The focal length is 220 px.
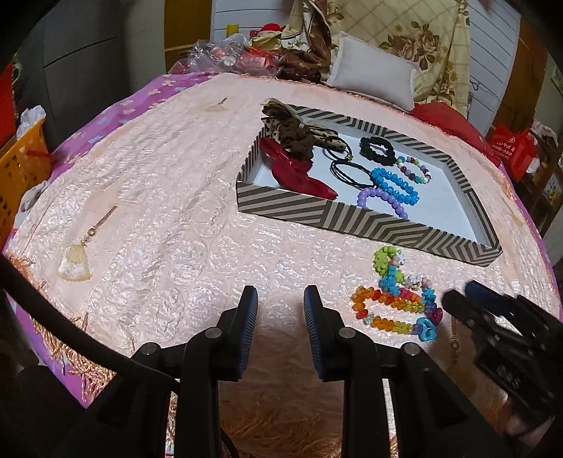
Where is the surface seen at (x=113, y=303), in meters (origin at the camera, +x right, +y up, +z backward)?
(-0.137, -0.055, -0.131)

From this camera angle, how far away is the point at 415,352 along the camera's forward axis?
0.059 metres

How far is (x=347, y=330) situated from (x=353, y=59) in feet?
3.519

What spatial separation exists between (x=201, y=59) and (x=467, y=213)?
95.0cm

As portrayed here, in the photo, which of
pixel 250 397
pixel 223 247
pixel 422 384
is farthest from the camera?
pixel 223 247

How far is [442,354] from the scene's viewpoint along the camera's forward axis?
0.430 feet

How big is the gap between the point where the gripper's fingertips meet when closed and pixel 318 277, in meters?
0.050

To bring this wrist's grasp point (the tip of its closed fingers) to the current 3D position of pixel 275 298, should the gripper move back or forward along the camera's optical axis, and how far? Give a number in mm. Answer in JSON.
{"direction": "forward", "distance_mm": 26}

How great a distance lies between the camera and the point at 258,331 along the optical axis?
0.457 ft

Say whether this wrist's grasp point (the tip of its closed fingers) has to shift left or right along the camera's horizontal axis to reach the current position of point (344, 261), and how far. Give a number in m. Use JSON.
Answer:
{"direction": "right", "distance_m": 0.055}

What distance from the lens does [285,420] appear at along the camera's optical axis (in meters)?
0.101

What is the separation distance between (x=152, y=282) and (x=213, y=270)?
53 millimetres

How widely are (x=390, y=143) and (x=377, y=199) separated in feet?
0.459

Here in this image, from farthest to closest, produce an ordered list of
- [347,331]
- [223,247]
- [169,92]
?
[169,92] → [223,247] → [347,331]

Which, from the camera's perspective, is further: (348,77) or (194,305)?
(348,77)

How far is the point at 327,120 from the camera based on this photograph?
1.046 ft

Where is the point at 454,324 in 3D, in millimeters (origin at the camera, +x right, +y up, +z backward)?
(170, -87, -148)

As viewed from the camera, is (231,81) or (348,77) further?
(348,77)

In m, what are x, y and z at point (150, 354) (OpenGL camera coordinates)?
(-0.050, -0.045, -0.062)

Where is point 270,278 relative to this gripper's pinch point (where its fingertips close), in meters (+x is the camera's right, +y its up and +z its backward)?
(-0.008, 0.002, -0.036)

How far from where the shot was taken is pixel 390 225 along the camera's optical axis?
176mm

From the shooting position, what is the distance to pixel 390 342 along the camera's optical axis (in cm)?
13.9

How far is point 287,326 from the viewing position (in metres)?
0.143

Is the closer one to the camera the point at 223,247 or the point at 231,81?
the point at 223,247

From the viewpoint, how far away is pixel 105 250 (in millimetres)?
158

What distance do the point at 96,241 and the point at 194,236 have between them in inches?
4.53

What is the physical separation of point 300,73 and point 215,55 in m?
0.380
